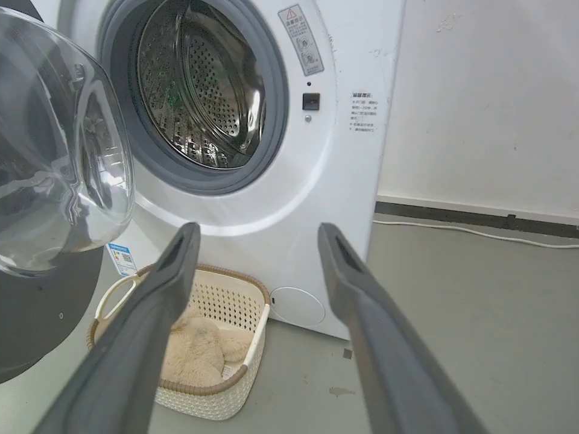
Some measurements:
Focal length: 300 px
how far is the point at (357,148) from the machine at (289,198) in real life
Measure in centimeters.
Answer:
13.5 centimeters
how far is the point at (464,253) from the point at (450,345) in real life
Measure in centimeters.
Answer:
32.6 centimeters
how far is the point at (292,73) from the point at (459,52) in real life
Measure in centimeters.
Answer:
59.4 centimeters
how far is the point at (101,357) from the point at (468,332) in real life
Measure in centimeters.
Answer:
76.5 centimeters
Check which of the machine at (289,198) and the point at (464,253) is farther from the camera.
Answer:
the point at (464,253)
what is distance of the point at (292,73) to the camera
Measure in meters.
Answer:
0.382 meters
